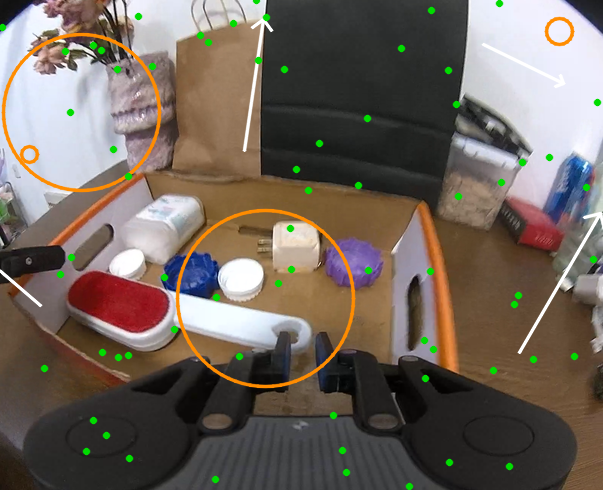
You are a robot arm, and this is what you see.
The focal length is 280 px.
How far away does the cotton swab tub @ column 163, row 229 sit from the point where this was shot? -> Roughly 265 mm.
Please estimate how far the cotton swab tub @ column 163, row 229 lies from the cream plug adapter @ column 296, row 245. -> Roughly 137 mm.
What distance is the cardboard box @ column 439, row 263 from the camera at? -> Roughly 183 mm.
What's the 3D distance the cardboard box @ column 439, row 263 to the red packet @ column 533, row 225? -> Roughly 279 mm.
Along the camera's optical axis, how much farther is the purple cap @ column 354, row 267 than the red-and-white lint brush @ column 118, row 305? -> Roughly 58 mm.
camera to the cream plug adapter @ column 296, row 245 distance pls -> Roughly 257 mm.
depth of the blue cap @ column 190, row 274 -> Roughly 242 mm.
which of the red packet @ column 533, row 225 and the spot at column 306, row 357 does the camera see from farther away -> The red packet @ column 533, row 225.
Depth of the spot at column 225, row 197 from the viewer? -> Roughly 310 mm.
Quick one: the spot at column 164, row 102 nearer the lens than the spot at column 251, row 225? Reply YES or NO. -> NO.
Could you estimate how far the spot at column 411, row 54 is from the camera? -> Roughly 256 mm.
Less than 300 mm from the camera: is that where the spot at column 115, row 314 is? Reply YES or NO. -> YES.
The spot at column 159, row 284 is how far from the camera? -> Roughly 254 mm.
